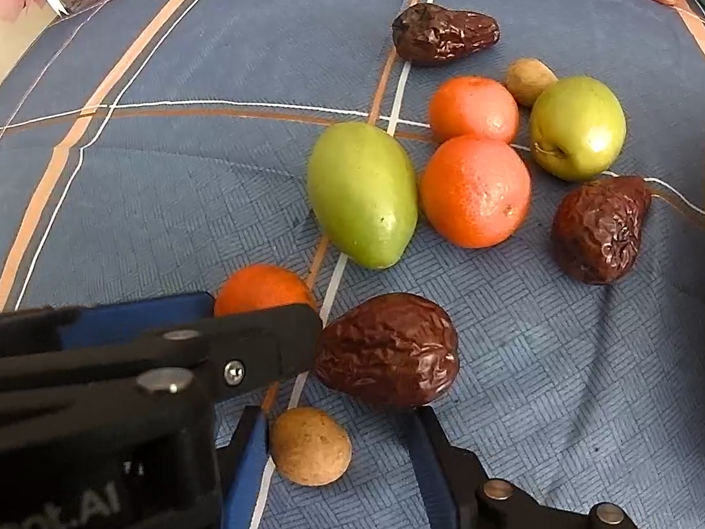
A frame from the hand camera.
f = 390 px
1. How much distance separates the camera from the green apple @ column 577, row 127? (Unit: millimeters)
108 millimeters
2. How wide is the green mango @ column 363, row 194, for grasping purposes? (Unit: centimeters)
3.6 centimeters
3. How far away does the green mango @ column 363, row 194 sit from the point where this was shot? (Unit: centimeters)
11.8 centimeters
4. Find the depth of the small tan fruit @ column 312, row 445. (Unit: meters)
0.113 meters
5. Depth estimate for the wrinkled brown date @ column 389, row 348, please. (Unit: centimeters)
10.9 centimeters
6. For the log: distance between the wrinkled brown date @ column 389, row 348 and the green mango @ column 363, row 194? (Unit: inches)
1.9 inches
